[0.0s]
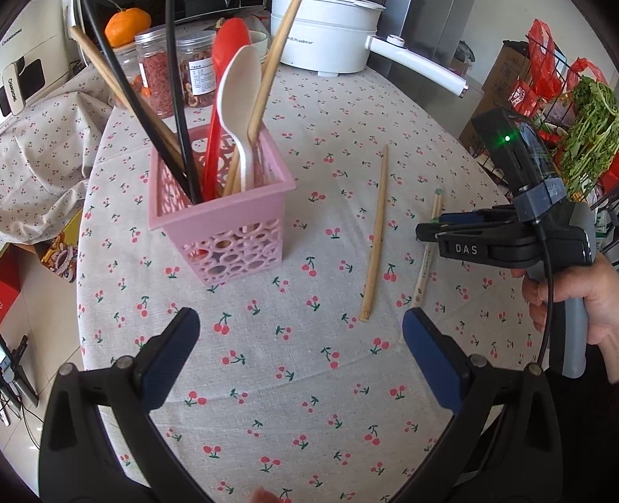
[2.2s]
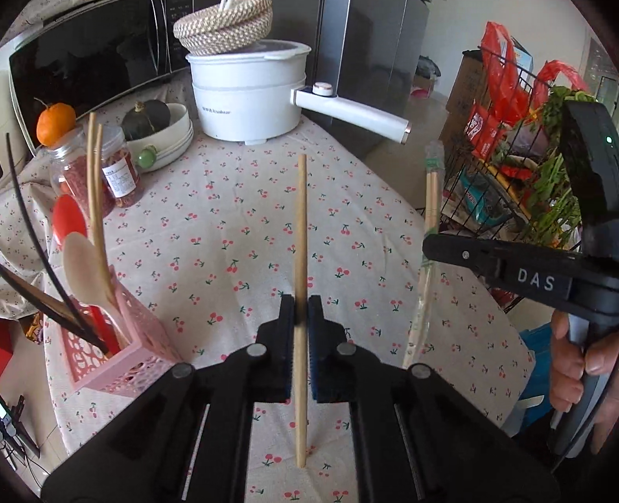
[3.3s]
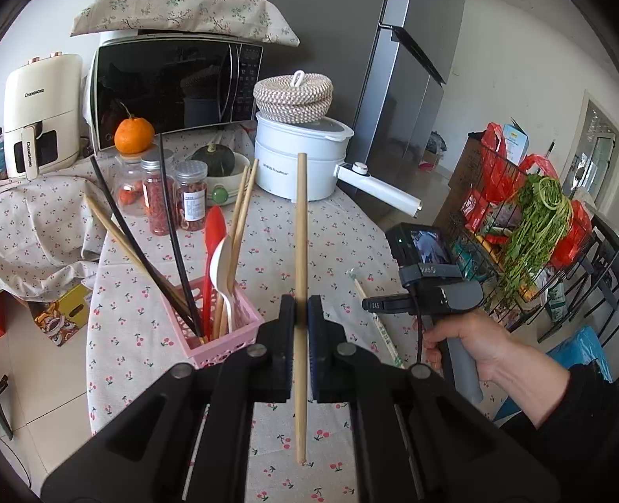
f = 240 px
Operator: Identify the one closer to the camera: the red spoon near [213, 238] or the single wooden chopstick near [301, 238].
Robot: The single wooden chopstick
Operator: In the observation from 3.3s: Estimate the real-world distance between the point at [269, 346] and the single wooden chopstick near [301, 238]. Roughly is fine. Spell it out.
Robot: Eight centimetres
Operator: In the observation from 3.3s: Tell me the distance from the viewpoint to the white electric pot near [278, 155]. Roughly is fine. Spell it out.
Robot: Forty-seven centimetres
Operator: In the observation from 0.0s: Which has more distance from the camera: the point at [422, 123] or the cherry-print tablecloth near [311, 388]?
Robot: The point at [422, 123]
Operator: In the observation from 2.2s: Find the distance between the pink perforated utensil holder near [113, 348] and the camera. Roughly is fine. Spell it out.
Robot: Fourteen centimetres
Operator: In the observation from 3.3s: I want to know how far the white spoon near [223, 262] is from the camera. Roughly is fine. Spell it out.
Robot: Twenty centimetres
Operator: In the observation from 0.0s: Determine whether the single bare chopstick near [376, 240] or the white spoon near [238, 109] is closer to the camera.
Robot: The white spoon
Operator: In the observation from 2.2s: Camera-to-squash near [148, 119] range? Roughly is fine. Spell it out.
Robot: Twenty-nine centimetres
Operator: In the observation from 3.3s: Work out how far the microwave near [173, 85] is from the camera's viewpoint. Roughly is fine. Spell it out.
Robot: Thirty-nine centimetres
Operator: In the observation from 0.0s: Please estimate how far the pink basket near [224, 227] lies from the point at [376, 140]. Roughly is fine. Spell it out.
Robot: Twenty-seven centimetres
